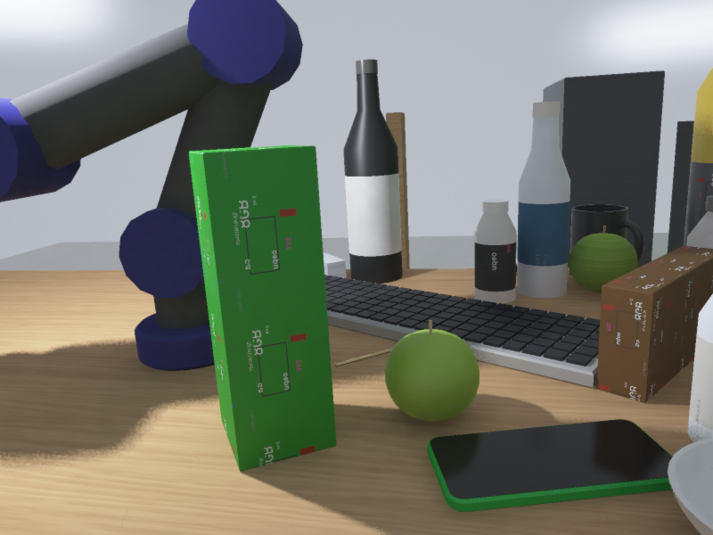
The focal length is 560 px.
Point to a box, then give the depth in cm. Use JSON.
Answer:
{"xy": [266, 299], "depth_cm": 34.6}

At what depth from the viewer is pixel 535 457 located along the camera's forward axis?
1.137ft

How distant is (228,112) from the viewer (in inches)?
19.27

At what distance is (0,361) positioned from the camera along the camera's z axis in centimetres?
57.7

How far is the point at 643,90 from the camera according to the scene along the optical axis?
69.62 inches

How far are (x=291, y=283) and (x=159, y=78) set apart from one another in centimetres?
23.1

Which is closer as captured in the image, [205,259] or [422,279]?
[205,259]

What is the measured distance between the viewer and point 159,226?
0.502m

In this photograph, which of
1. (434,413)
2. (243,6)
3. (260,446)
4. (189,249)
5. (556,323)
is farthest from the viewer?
(556,323)

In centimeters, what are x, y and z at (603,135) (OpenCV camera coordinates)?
(80.4, -43.0, 182.2)

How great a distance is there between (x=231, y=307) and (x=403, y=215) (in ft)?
7.798

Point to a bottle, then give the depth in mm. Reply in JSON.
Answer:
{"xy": [372, 186], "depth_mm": 757}

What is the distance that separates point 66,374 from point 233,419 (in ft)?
0.876

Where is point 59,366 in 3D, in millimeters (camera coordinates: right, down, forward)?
(-295, 98, 556)

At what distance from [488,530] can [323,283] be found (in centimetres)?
17.0

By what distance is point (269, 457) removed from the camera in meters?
0.369

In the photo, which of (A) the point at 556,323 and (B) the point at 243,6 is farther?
(A) the point at 556,323

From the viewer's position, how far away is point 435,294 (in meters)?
0.666

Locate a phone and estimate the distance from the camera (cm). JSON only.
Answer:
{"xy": [547, 465], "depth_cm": 33.9}

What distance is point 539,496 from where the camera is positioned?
12.36 inches
